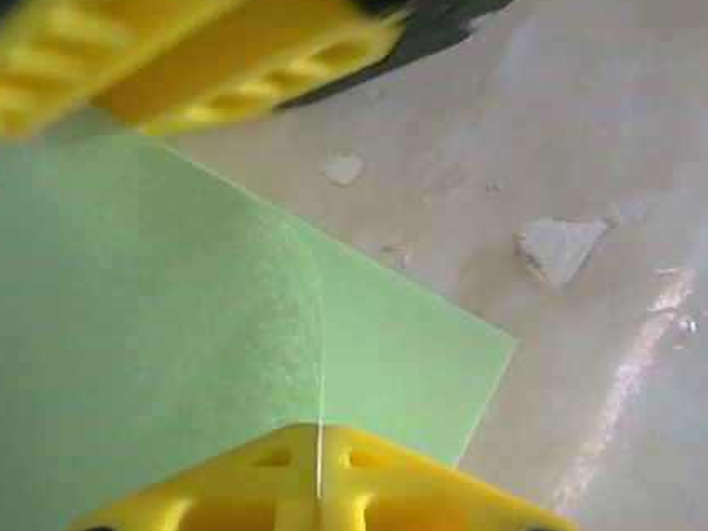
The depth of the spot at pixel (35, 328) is 118 mm.
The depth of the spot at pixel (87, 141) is 124 mm.
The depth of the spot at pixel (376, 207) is 124 mm.
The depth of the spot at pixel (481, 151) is 127 mm.
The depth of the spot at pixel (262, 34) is 93 mm.
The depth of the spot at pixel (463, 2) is 86 mm.
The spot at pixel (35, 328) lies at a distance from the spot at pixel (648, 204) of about 116 mm.
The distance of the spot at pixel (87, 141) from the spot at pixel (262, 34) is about 50 mm.
